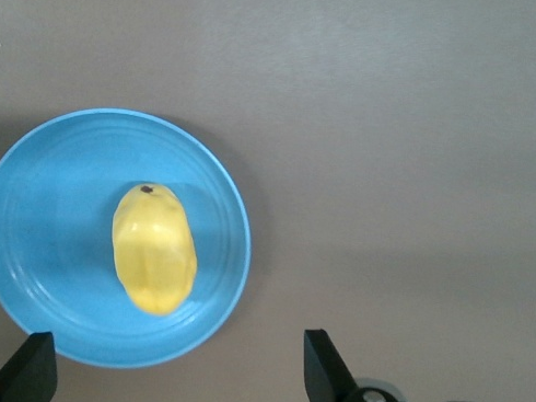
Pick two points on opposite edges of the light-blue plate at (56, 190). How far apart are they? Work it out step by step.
Actual size: about 19.3 cm
Edges: (114, 108), (114, 367)
Size in the image = 367 - 108 = 259 px
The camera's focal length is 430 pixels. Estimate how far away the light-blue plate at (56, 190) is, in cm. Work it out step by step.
Distance = focal length * actual size / size in the image = 430 * 19.3 / 259 = 32.0 cm
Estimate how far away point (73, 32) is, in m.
0.293
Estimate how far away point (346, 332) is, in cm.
33.4
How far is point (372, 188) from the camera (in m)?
0.310
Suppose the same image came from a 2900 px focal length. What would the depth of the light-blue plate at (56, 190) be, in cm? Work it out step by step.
Distance = focal length * actual size / size in the image = 2900 * 19.3 / 259 = 216.1 cm
